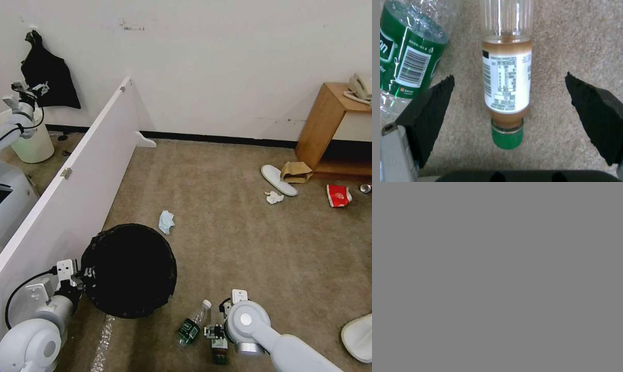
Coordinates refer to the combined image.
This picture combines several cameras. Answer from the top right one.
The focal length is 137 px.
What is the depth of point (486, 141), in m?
0.22
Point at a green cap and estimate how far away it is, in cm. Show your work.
Pixel: (507, 139)
Edge pixels: (492, 134), (523, 134)
Apparent size = 523 - 492 = 31 px
Actual size ≈ 3.6 cm
Distance from the camera = focal length * actual size / apparent size = 137 * 3.6 / 31 = 15.9 cm
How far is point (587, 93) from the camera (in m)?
0.10
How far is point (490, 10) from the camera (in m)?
0.14
